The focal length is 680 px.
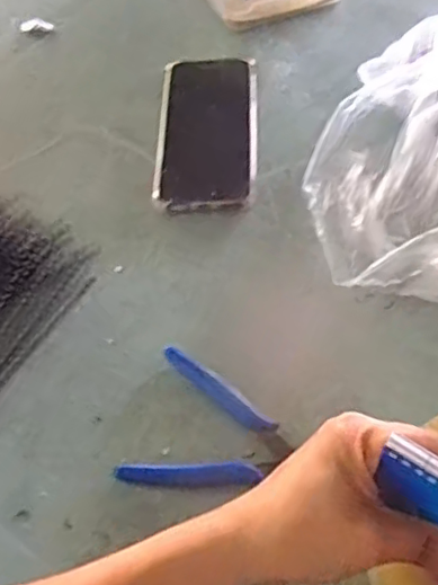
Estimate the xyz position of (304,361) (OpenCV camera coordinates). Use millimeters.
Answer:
(59, 46, 469)

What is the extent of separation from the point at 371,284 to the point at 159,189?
0.187 metres

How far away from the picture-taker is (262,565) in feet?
1.027

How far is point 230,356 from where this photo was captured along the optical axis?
480 millimetres

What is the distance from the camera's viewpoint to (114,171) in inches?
22.54

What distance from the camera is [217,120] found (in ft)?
1.888

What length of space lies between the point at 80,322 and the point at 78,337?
0.012 metres

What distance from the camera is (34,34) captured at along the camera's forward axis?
2.276ft

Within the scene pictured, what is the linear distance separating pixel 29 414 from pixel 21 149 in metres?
0.249

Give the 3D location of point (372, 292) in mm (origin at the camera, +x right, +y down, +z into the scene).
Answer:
(111, -1, 485)

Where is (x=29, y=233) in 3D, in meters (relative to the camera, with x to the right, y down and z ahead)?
(-0.144, -0.046, 0.529)

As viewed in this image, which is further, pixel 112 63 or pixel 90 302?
pixel 112 63

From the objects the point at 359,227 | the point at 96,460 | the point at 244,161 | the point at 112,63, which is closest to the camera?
the point at 96,460

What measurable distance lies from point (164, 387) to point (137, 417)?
0.084 ft

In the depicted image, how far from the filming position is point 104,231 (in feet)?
1.768

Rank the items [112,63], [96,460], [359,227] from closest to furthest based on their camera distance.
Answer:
[96,460] → [359,227] → [112,63]

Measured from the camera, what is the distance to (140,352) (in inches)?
18.94

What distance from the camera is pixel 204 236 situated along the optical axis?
53.1 cm

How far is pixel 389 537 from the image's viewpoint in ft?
1.012

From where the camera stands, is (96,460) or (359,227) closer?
(96,460)

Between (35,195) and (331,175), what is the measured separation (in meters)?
0.241

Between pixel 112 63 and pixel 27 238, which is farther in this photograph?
pixel 112 63

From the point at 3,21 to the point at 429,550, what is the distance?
65.1 centimetres
